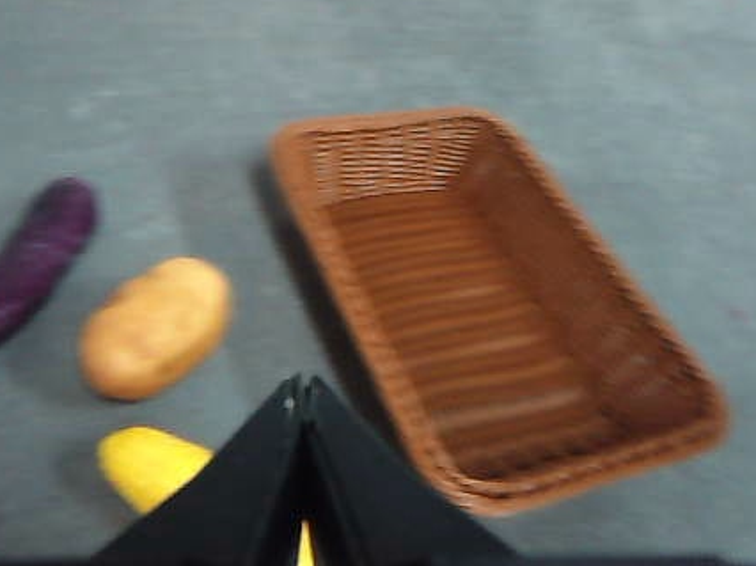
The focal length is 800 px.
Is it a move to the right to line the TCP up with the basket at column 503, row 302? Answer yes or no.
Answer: yes
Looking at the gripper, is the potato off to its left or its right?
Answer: left
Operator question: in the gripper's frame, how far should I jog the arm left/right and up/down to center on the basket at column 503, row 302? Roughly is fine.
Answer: 14 cm right, then 16 cm down
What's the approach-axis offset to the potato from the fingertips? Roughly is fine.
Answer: roughly 27 cm
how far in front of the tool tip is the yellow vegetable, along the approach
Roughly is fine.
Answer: roughly 21 cm
